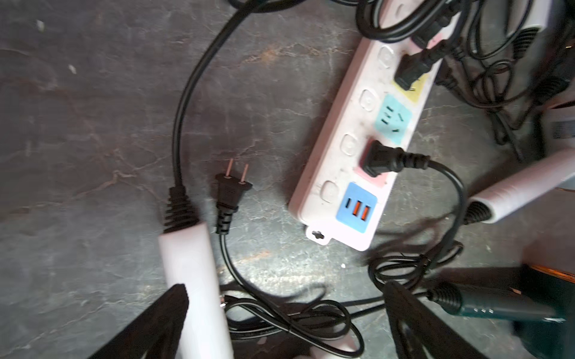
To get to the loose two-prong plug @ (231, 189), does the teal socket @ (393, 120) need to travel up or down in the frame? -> down
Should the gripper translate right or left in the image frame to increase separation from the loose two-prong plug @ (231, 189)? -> right
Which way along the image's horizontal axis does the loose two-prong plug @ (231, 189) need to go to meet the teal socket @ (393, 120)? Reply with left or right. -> right
